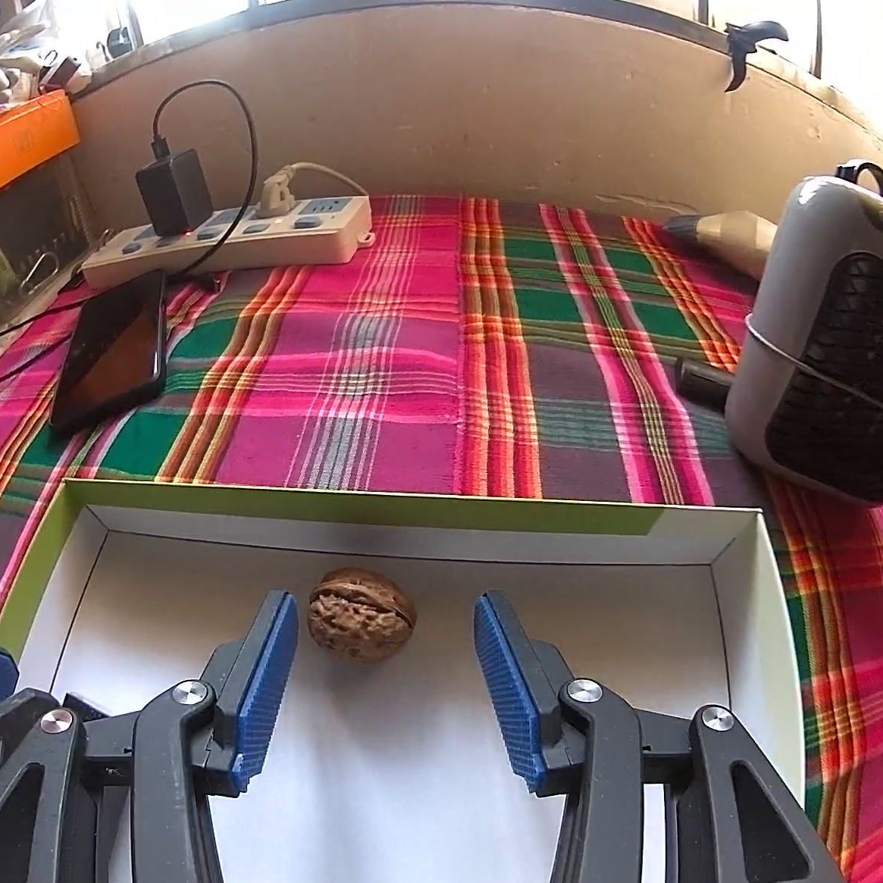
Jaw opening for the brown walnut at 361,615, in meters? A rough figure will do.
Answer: 0.03
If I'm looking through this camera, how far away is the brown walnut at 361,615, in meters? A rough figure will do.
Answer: 0.12
